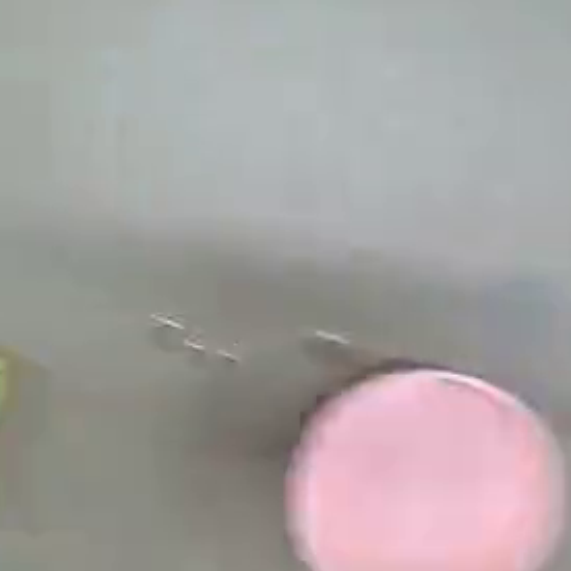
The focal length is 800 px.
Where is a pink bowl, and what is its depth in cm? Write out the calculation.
Pixel: (425, 489)
Edge pixels: (286, 495), (561, 495)
Apparent span = 561 − 286 = 275 px
Physical span ≈ 15.3 cm
Distance = focal length × physical span / apparent span = 800 × 15.3 / 275 = 44.5 cm
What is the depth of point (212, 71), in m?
0.412
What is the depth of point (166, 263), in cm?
43.1
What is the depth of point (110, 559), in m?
0.463
